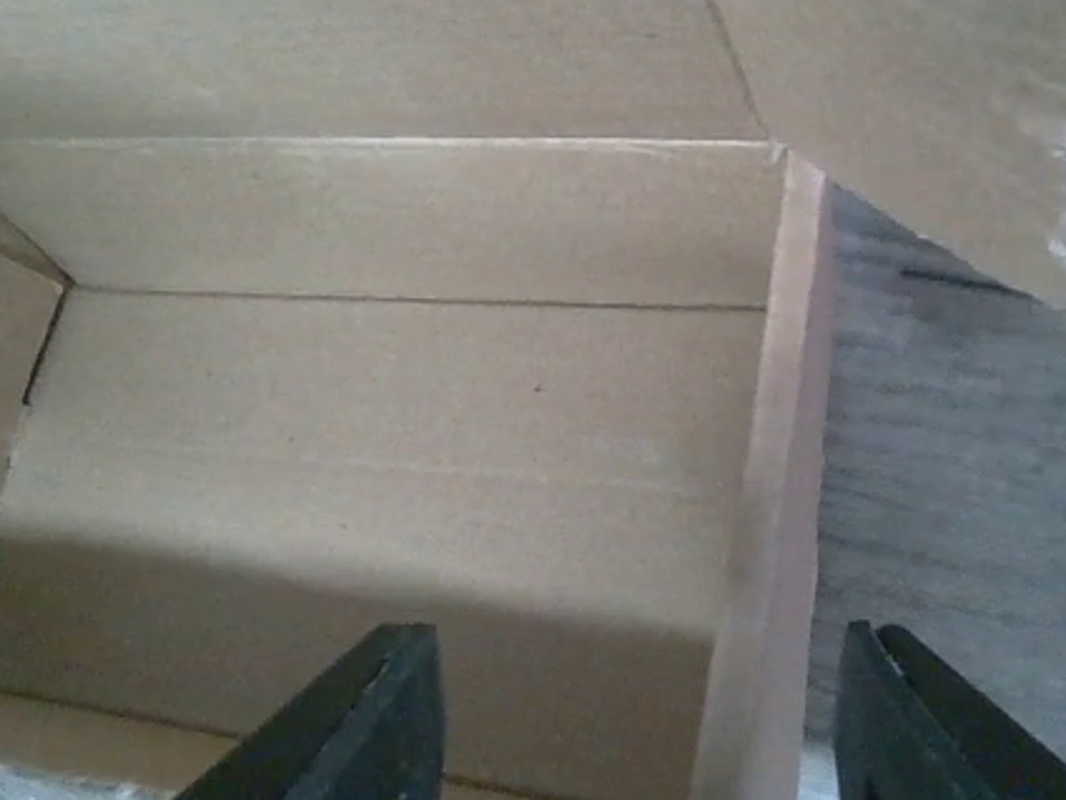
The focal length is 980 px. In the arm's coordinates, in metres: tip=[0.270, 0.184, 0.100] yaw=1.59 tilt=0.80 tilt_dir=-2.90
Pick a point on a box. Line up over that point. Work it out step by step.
Box: pixel (362, 81)
Going straight down, the gripper lands at: (740, 679)
Offset right in the image ~ -0.040 m
Offset up in the image ~ 0.077 m
Image right, in the arm's axes = (cos(yaw), sin(yaw)) = (cos(1.59), sin(1.59)) = (-0.019, 1.000)
Image up, in the arm's axes = (-sin(yaw), cos(yaw)) = (-1.000, -0.019)
Move = offset right * image right + offset up * image up = -0.040 * (-0.019, 1.000) + 0.077 * (-1.000, -0.019) = (-0.076, -0.041) m
New position = tip + move = (0.270, 0.184) + (-0.076, -0.041) = (0.194, 0.143) m
Distance to move = sqrt((-0.076)**2 + (-0.041)**2) = 0.086 m
Lined up before the move (within 0.02 m)? 0.086 >= 0.02, so no
